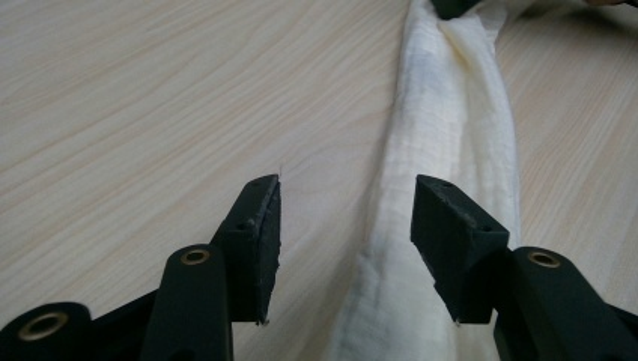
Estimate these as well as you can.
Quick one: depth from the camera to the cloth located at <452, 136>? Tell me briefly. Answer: About 19.7 cm from the camera.
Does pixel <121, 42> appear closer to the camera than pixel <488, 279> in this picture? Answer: no
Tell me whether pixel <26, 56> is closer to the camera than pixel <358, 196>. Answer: no
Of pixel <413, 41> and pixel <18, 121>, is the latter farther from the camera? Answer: no
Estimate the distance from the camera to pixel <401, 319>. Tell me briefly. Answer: Depth: 14.4 cm.
